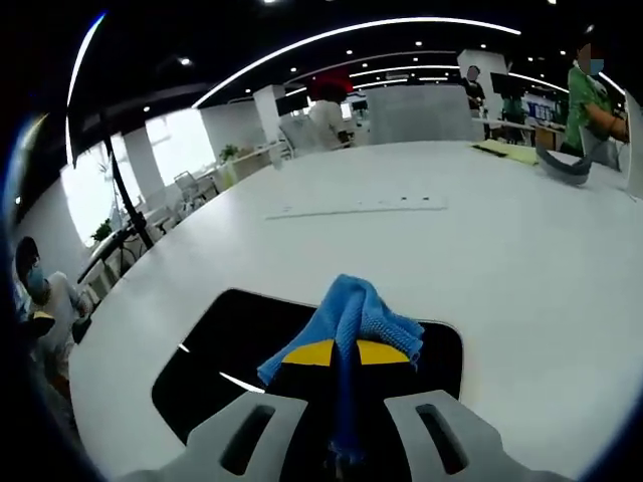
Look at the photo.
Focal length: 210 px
Operator: What depth does the camera see the point at (272, 193) at?
Robot: The depth is 501 millimeters.
Operator: depth of the point at (294, 425)
Robot: 44 millimeters.
Operator: Determine whether the point at (318, 334) is positioned farther from the camera than the point at (391, 164). Reply YES or NO.
Robot: NO.
Operator: Depth of the point at (499, 303) from the viewer?
Robot: Around 122 millimeters.
Operator: As seen in the photo, which lies farther from the camera: the point at (212, 182) or the point at (257, 86)?
Robot: The point at (257, 86), I'd say.
Operator: Find the distance between the point at (294, 425) and the point at (391, 164).
Robot: Around 529 millimeters, point to point.
